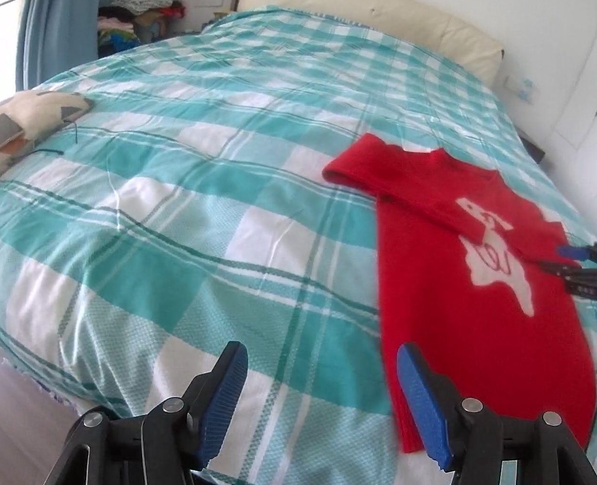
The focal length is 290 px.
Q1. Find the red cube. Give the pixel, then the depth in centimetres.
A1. Not found.

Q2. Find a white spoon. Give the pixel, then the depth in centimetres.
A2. Not found.

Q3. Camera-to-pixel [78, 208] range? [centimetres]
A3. Approximately 24.9cm.

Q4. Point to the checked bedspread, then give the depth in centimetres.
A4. [182, 222], 26.6cm

